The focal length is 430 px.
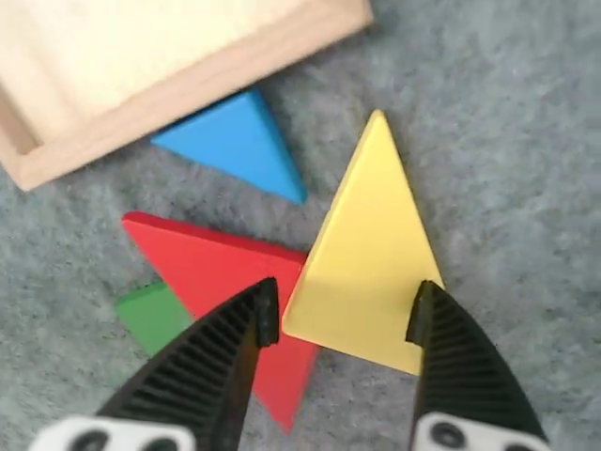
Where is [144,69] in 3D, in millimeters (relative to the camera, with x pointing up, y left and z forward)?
(38, 38, 107)

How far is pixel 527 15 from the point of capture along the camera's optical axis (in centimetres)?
8.6

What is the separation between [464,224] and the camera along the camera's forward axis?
11.1cm

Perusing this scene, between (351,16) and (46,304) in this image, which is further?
(46,304)

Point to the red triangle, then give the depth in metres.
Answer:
(230, 272), 0.128 metres

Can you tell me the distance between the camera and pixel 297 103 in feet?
0.352

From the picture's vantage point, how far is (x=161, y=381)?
87 millimetres

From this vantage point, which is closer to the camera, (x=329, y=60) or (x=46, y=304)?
(x=329, y=60)

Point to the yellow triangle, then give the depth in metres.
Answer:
(368,255), 0.114 metres

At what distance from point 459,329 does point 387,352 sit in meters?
0.031

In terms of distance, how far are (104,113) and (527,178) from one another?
0.108 metres

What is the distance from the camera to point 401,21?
0.093m

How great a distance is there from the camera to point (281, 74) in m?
0.105

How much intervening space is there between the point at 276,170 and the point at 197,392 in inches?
2.15

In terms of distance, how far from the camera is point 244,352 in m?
0.102

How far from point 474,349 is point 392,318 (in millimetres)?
30

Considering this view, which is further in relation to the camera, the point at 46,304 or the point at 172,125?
the point at 46,304

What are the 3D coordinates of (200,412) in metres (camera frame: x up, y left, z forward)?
(-0.036, 0.018, 0.081)

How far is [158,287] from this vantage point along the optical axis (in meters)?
0.142
